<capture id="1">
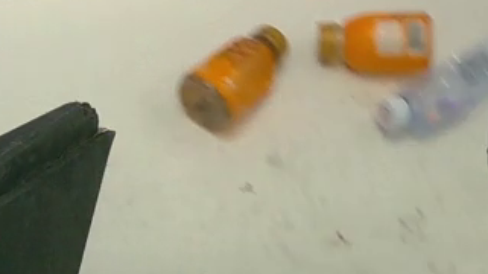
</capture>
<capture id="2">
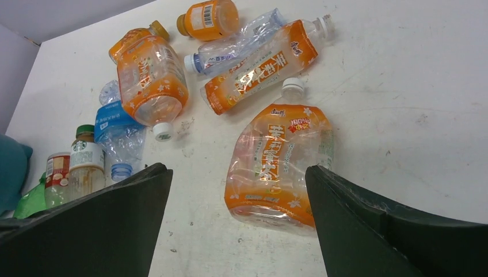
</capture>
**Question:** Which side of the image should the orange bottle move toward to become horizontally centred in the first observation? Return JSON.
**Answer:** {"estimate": "left"}

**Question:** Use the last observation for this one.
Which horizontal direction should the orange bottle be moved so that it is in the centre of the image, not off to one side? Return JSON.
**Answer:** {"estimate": "right"}

